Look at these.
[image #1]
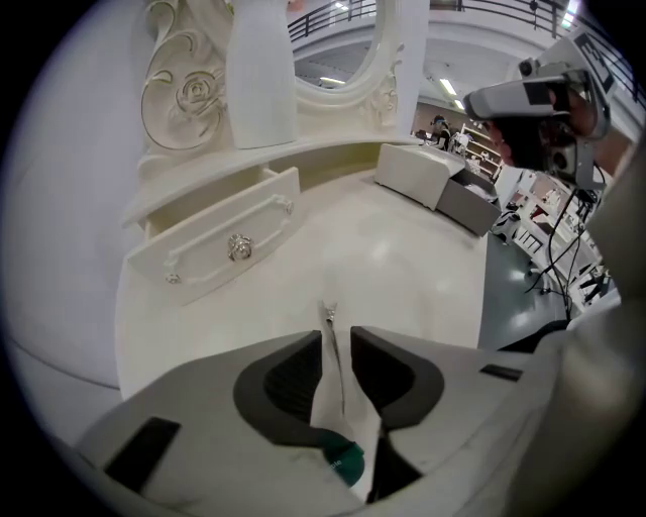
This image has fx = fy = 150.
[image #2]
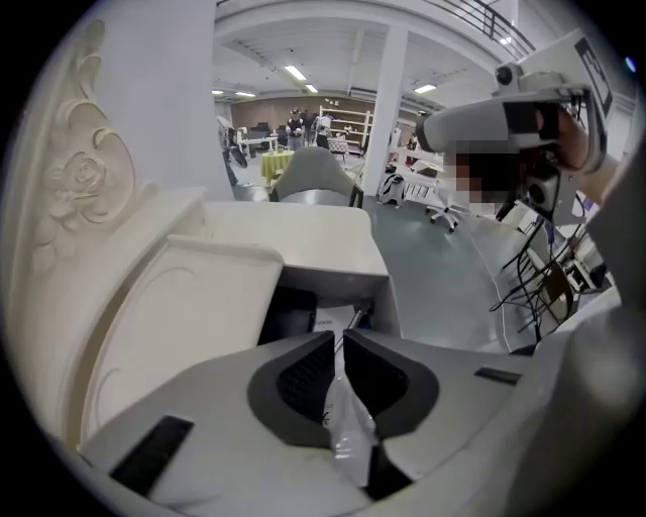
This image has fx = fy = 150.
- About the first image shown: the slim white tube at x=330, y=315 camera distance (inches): 5
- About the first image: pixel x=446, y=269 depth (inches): 6
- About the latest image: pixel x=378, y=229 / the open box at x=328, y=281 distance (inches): 61
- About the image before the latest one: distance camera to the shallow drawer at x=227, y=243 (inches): 4
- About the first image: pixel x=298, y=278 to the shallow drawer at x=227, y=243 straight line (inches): 3
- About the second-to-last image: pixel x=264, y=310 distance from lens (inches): 5
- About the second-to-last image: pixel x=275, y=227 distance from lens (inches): 6
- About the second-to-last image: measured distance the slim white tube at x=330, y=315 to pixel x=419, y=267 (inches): 5
